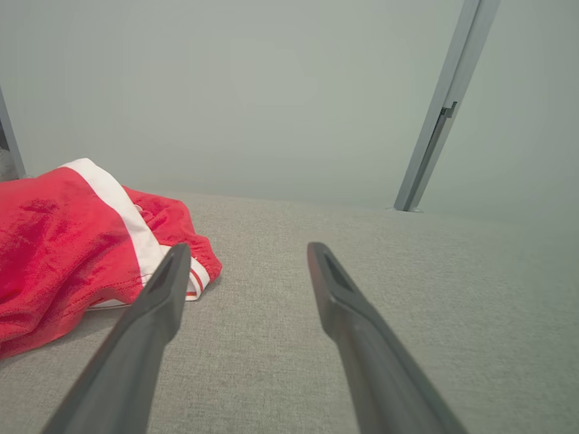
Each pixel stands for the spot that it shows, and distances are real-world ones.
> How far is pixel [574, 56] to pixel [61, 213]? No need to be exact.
938 millimetres
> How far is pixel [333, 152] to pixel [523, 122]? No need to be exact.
428 millimetres
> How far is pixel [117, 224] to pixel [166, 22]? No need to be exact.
539 millimetres
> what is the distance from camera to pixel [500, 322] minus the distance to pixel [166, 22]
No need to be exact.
-297 millimetres
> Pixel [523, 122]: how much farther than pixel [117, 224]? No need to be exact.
499 millimetres
